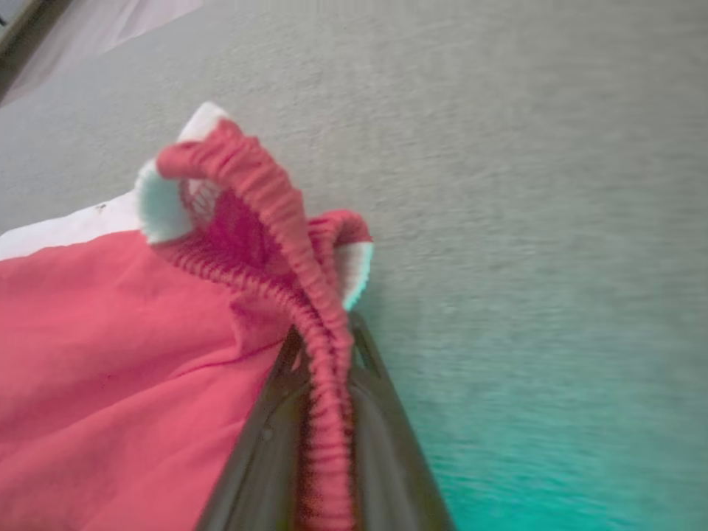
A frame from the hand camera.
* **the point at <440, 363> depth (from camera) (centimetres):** 10
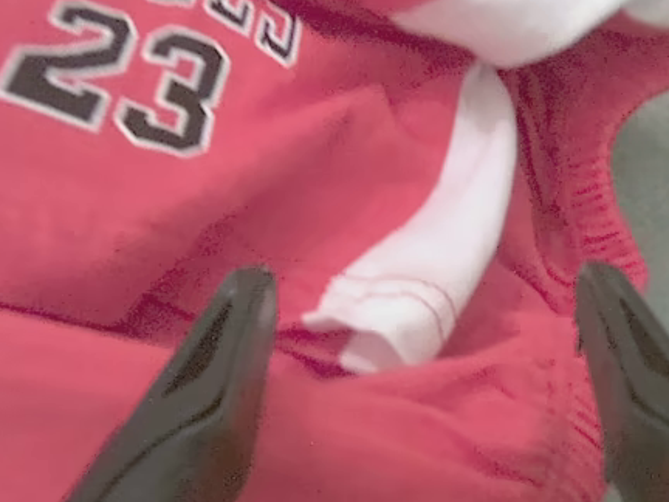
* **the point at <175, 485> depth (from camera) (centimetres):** 7
